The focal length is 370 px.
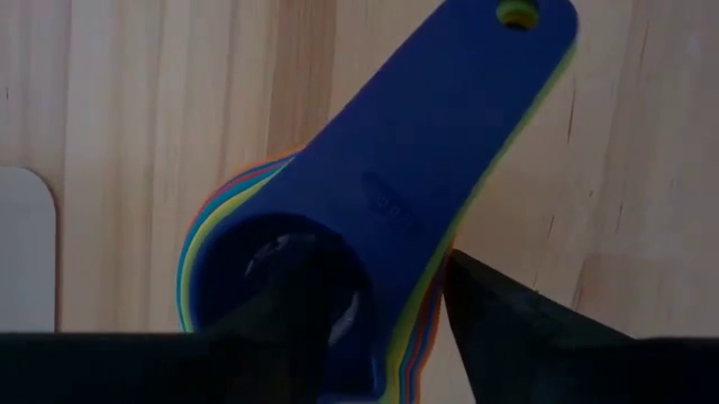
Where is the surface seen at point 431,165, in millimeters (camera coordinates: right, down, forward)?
(14, -8, 75)

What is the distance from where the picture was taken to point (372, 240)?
7.6cm

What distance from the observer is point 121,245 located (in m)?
0.184

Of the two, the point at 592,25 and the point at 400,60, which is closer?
the point at 400,60

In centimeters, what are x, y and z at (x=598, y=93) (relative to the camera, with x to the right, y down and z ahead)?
(8.6, -4.1, 13.2)

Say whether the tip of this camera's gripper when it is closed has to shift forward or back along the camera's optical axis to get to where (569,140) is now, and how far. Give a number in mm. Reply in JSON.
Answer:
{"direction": "forward", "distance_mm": 26}

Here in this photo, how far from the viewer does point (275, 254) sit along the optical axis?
9.5 centimetres

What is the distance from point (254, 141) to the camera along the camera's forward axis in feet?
0.534

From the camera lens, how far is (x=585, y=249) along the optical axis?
0.451 ft

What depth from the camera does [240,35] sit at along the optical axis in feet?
0.523

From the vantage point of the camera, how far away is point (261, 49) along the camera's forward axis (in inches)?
6.22

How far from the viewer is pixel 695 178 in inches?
5.02

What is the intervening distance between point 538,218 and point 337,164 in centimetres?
9.7

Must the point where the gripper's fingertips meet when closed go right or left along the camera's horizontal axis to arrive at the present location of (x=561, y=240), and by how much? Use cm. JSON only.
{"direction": "right", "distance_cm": 6.6}

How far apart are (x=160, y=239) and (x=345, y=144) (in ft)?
0.463

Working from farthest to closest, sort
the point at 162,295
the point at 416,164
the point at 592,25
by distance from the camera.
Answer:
1. the point at 162,295
2. the point at 592,25
3. the point at 416,164

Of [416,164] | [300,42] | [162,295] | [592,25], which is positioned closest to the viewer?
[416,164]

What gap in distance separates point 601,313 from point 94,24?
0.260m

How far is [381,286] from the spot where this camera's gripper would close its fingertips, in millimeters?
35

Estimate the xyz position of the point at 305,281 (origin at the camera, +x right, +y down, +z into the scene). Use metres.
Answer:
(-0.012, 0.016, 0.079)

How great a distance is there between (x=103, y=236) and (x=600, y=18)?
0.241 metres

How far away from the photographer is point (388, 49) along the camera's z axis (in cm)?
14.6

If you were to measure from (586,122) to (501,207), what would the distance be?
43 mm

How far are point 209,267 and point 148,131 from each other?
118 millimetres

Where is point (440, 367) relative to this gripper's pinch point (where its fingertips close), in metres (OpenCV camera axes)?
(0.023, 0.050, 0.044)

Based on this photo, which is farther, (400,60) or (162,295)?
(162,295)

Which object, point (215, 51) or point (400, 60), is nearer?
point (400, 60)
